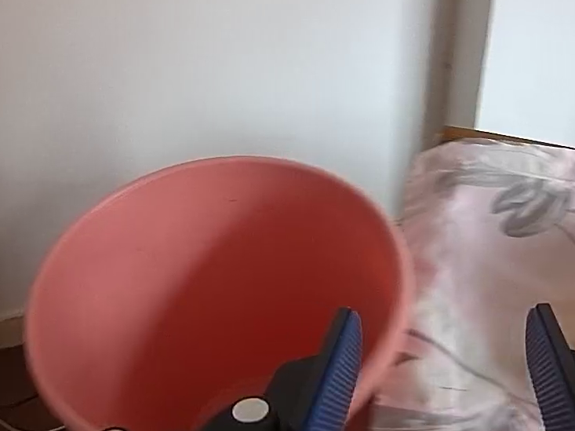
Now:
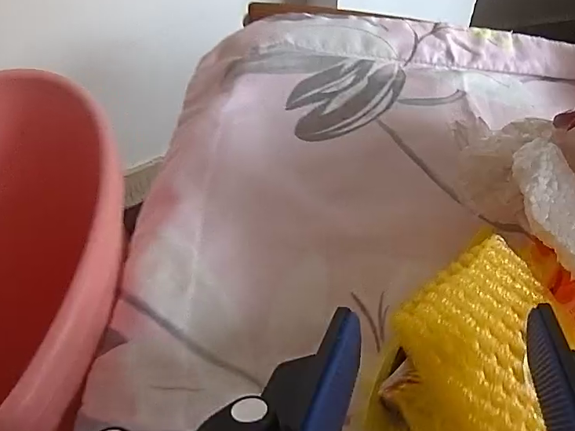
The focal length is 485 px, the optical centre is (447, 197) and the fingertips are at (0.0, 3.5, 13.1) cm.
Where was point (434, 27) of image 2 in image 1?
out of view
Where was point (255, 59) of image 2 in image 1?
[462, 173]
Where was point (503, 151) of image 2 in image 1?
out of view
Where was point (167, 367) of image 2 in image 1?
[448, 376]
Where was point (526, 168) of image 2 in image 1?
out of view
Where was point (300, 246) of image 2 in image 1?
[520, 306]
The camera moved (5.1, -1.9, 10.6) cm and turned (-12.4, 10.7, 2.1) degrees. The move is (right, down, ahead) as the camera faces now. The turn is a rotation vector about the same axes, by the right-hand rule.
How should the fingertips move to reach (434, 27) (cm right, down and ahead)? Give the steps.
In image 1: out of view, so can't triangulate
Depth ≈ 31.0 cm
Right of the camera ≈ -0.9 cm
Down from the camera ≈ -11.4 cm
Offset = (right, down, depth) - fingertips = (-0.9, -11.4, 31.0) - (0.0, 3.5, 13.1) = (-0.9, -14.9, 17.9) cm
Between the fingers? no
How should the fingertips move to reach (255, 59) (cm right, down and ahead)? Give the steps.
In image 1: (462, 173)
Lens distortion: too large to triangulate
Depth ≈ 25.5 cm
Right of the camera ≈ -11.0 cm
Down from the camera ≈ -7.9 cm
Offset = (right, down, depth) - fingertips = (-11.0, -7.9, 25.5) - (0.0, 3.5, 13.1) = (-11.0, -11.4, 12.4) cm
Between the fingers? no
